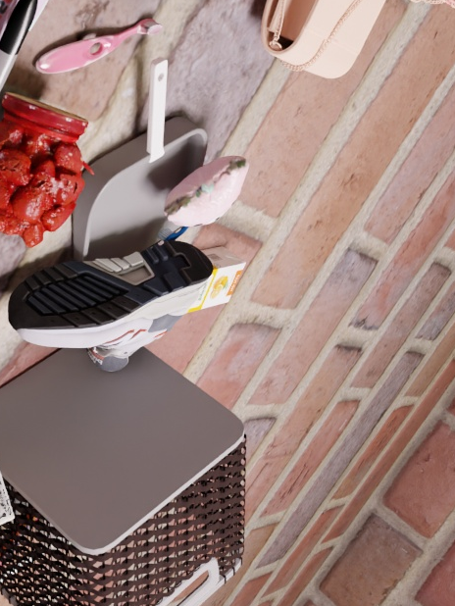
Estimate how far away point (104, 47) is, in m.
0.739
